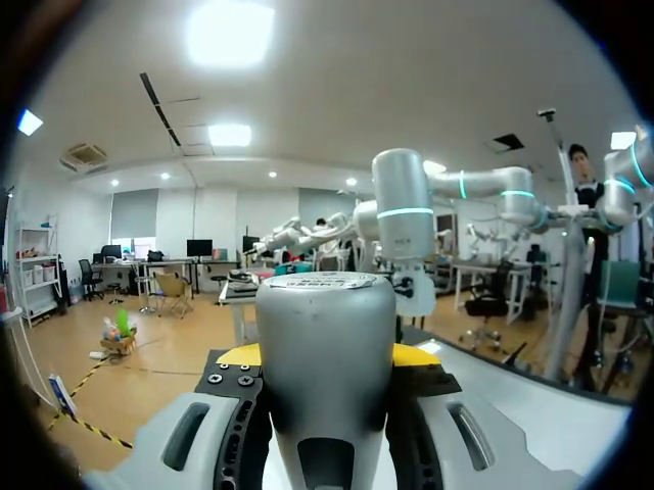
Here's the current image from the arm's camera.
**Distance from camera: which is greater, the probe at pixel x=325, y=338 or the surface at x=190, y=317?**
surface at x=190, y=317

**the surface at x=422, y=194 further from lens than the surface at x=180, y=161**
no

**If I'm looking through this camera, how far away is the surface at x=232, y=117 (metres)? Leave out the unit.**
2.10

